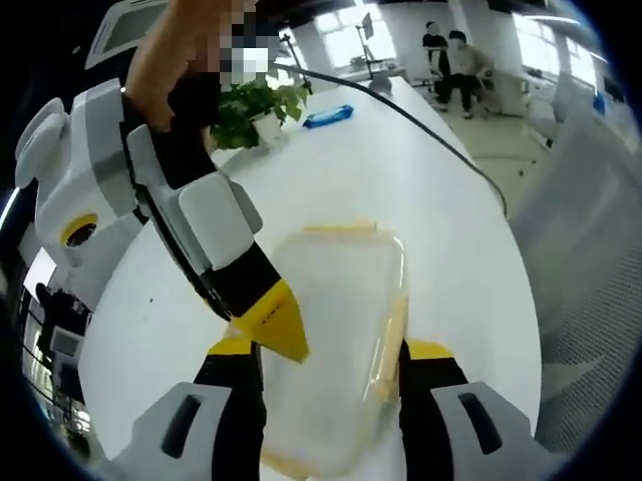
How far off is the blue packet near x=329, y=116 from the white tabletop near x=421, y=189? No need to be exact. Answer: 0.49 m
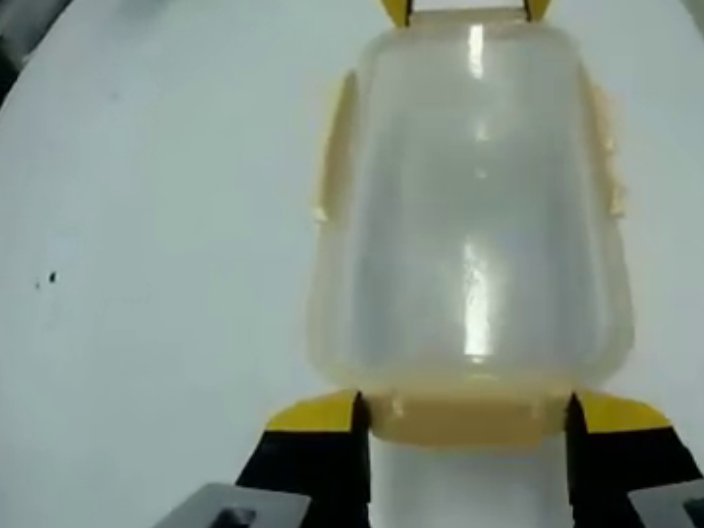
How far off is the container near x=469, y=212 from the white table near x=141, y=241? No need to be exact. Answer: 0.25 m
